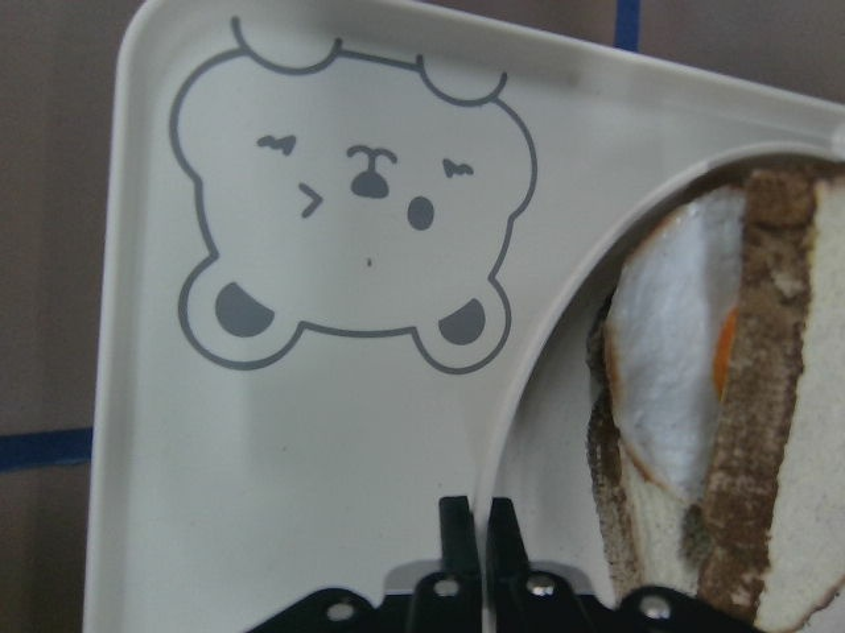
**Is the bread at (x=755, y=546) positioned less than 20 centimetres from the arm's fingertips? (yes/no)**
Yes.

